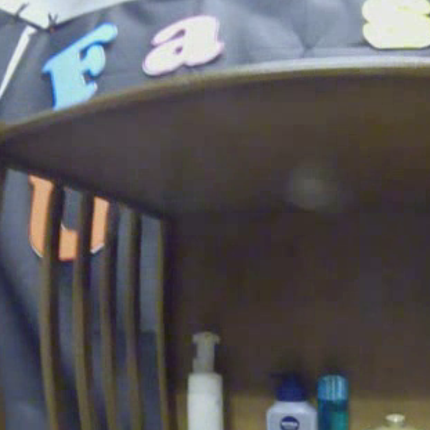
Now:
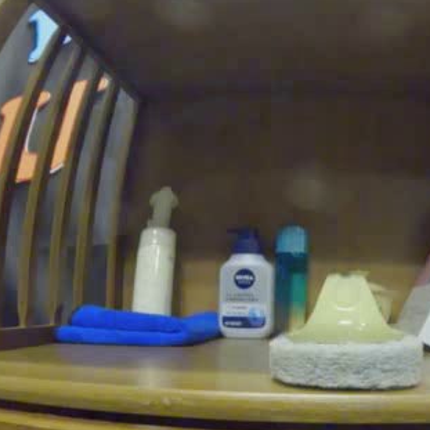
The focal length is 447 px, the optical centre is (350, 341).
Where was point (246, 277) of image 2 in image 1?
[291, 423]
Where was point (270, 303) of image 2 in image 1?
out of view
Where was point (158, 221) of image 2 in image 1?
[203, 365]
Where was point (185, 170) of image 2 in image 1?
[223, 291]
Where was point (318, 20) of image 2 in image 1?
[337, 160]
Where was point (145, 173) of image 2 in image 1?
[185, 290]
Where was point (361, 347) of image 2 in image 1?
out of view
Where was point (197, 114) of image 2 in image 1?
[224, 235]
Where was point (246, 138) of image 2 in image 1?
[279, 266]
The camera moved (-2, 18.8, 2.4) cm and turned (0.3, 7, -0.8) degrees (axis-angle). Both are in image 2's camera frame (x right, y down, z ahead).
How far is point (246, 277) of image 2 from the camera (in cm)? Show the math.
In image 1: (291, 423)
Lens distortion: too large to triangulate
Depth ≈ 47.5 cm
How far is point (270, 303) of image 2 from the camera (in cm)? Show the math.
In image 1: out of view, so can't triangulate
Depth ≈ 48.7 cm
